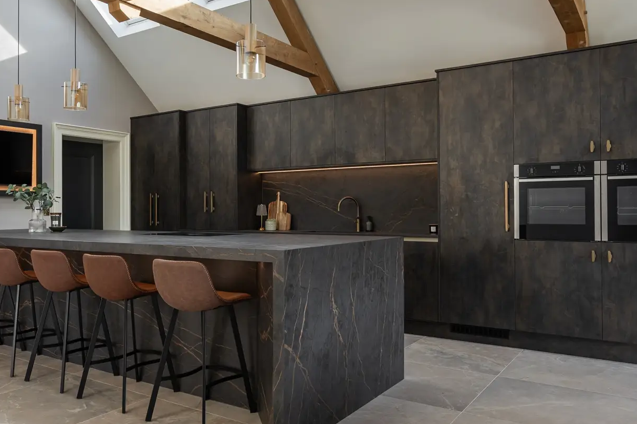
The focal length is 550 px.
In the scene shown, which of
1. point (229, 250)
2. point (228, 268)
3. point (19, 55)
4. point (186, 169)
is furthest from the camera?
point (186, 169)

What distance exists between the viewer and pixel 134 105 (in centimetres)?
717

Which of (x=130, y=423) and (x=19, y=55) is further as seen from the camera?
(x=19, y=55)

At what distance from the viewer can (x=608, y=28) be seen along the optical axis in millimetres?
4671

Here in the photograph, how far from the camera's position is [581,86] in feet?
14.6

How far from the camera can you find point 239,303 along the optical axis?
3.12 metres

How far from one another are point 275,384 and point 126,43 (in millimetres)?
5485

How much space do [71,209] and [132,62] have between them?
2.06m

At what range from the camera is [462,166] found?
492cm

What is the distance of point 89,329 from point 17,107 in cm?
226

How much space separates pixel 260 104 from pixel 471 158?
2622 mm

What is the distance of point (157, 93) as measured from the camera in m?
7.17

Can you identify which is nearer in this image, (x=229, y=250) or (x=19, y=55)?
(x=229, y=250)

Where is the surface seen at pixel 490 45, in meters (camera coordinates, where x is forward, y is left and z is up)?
(5.11, -1.53, 1.49)

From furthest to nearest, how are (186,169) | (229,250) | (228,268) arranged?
(186,169) > (228,268) > (229,250)

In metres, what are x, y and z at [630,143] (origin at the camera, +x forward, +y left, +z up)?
(4.30, -2.29, 0.50)

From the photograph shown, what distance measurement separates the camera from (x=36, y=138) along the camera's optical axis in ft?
19.3

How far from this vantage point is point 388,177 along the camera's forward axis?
6036 millimetres

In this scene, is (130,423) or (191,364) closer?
(130,423)

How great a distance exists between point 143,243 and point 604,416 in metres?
2.75

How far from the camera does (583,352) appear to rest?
178 inches

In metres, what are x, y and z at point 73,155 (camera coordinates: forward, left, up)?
(6.95, 3.20, 0.74)

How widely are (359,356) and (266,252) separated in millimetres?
1055
